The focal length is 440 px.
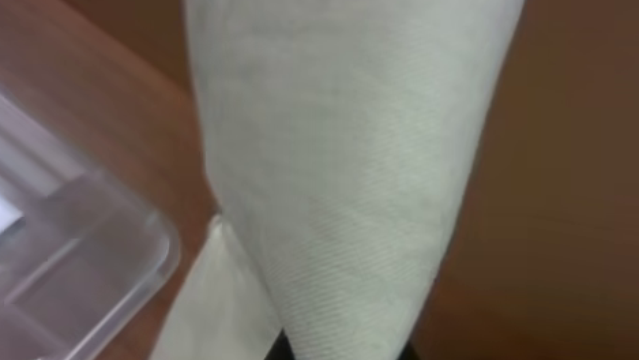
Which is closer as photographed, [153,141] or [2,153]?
[2,153]

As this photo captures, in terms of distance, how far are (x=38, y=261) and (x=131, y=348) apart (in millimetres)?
100

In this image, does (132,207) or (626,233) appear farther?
(132,207)

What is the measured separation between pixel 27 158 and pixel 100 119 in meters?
0.069

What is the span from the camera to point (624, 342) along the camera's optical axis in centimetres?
41.9

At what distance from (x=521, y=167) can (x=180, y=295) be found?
0.295 meters

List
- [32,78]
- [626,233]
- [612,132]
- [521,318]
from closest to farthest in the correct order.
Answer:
[612,132] → [626,233] → [32,78] → [521,318]

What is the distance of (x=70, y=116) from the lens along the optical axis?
420 millimetres

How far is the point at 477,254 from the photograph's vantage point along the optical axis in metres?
0.434

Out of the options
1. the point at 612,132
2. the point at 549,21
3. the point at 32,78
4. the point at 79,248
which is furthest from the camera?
the point at 32,78

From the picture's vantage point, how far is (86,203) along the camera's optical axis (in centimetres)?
39.2

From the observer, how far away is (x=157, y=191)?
42.0cm

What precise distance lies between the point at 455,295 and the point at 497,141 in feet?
0.753

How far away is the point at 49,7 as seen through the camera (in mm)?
458

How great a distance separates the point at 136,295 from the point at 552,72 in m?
0.356

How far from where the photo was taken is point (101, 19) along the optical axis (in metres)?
0.457

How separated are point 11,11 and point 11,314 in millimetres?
289

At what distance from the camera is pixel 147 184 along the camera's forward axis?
1.377ft

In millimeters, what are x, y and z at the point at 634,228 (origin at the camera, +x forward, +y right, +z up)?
(316, 238, -37)

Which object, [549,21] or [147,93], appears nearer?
[549,21]

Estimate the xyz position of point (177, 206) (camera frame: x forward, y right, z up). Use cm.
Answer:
(42.2, -13.1, -2.5)

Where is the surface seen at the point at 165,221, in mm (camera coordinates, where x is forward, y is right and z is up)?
(411, -139, -38)

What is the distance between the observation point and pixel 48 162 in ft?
1.294
